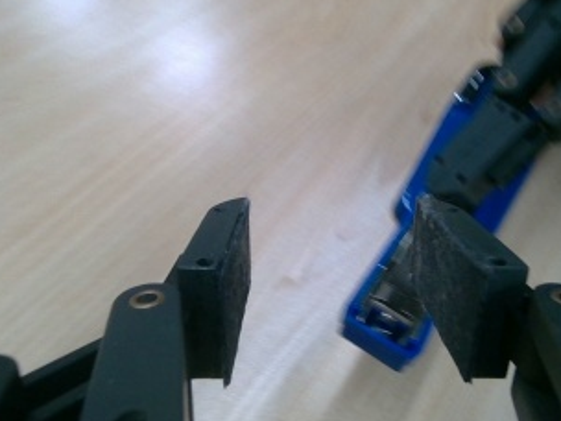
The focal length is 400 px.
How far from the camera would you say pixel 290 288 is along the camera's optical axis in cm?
18.7

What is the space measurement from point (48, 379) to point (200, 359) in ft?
0.082

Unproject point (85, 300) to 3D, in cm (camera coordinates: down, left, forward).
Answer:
(4.2, 9.1, 18.8)

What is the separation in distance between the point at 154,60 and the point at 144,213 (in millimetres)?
133

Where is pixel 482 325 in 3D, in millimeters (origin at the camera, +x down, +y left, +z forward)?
(20, -35, 69)

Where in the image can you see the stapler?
[410,294]

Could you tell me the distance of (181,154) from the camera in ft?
0.775

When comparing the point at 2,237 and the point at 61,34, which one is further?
the point at 61,34

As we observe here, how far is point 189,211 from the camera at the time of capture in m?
0.214

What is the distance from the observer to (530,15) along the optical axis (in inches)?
5.58

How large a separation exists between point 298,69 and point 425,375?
20.6 cm

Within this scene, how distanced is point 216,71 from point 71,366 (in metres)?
0.247

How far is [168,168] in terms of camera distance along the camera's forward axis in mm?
231

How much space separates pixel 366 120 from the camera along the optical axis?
246mm

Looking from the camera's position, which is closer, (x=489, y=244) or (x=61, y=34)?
(x=489, y=244)

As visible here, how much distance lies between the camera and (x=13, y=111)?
0.261m

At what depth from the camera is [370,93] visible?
10.25 inches
